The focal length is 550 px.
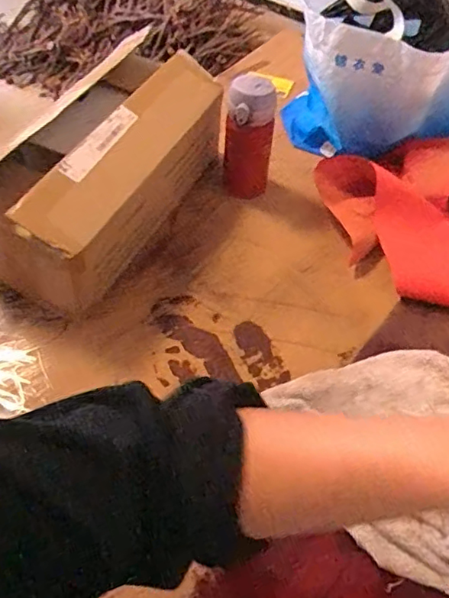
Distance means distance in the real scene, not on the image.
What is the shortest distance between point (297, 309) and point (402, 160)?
0.996ft

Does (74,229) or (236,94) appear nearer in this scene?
(74,229)

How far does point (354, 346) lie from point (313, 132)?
0.37 metres

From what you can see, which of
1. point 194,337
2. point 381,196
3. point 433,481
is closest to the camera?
point 433,481

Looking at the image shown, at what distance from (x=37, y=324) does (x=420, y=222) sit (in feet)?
1.65

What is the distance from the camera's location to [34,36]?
2404 mm

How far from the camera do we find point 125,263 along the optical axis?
2.210ft

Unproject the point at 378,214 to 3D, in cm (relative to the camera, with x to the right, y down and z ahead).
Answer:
(20.4, -11.2, 71.9)

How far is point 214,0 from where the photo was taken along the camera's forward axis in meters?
2.36

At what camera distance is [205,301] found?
68.1cm

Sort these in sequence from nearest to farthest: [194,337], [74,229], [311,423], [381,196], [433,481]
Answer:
[433,481], [311,423], [74,229], [194,337], [381,196]

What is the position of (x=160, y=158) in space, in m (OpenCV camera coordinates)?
(-0.076, -0.169, 0.648)

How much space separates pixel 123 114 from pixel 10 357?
1.044ft

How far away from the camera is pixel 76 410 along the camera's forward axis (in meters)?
0.35

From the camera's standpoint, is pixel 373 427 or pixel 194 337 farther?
pixel 194 337

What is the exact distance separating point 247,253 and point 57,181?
0.853 feet

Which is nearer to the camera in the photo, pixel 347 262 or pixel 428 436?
pixel 428 436

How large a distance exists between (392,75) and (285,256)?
277 mm

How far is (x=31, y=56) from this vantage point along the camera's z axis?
2.36m

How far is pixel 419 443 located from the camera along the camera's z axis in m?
0.29

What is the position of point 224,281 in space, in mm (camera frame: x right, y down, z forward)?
(0, -23, 699)

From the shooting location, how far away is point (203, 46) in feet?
7.58

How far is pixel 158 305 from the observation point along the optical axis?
67.1 cm
